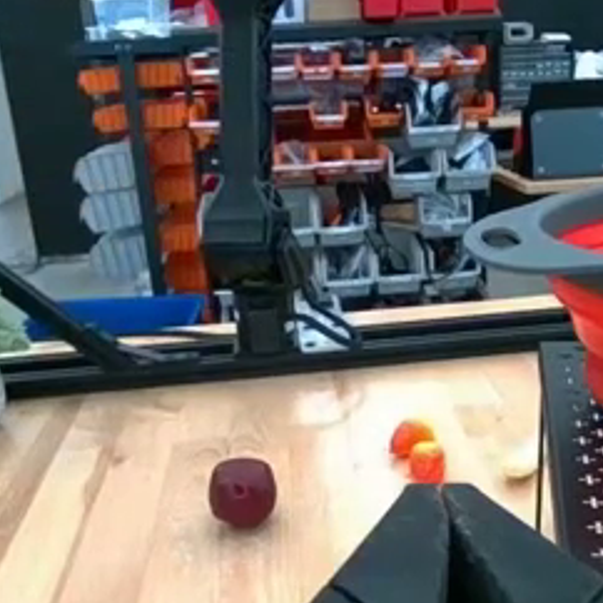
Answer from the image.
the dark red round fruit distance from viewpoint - 52 centimeters.
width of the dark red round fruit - 4 centimeters.
